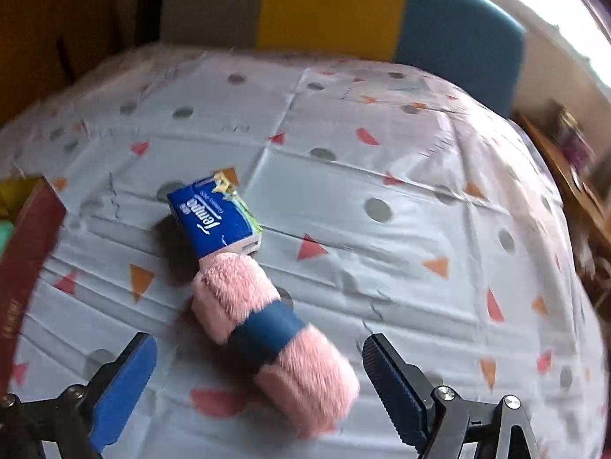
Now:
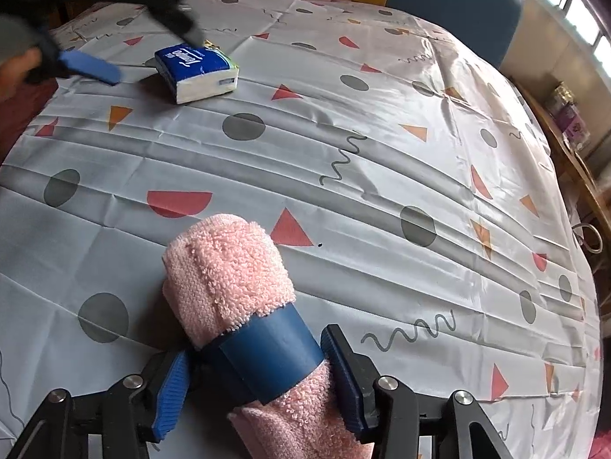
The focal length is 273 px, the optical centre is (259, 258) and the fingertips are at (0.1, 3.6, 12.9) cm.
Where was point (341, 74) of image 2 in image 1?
[363, 199]
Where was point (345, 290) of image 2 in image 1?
out of view
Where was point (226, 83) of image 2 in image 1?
[250, 246]
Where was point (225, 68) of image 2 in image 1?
[247, 234]
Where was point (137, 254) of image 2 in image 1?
[190, 447]
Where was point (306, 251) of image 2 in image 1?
[331, 437]
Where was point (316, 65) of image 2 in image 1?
[337, 188]
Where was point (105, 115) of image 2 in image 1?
[126, 278]
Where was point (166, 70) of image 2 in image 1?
[183, 228]
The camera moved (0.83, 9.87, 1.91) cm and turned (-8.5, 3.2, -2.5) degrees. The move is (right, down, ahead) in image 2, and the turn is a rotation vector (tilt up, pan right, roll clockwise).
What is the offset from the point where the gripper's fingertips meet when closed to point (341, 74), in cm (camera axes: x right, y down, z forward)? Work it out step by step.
Match in image 1: (363, 199)
Lens distortion: too large to triangulate
Depth by eye ≈ 22.4 cm
Right of the camera ≈ 8.4 cm
Down from the camera ≈ -18.8 cm
From the fingertips = (right, down, depth) − fingertips = (8.4, -18.8, 22.4) − (0.1, 3.6, 12.9) = (8.3, -22.4, 9.5) cm
Would the fingertips close on that exact spot? no
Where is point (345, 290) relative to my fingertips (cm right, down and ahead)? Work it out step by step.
Match in image 1: out of view, so can't triangulate
Depth by eye ≈ 13.7 cm
Right of the camera ≈ 4.5 cm
Down from the camera ≈ 1.7 cm
From the fingertips = (right, down, depth) − fingertips = (4.5, 1.7, 13.7) − (0.1, 3.6, 12.9) = (4.4, -1.9, 0.8) cm
Would the fingertips close on that exact spot? maybe
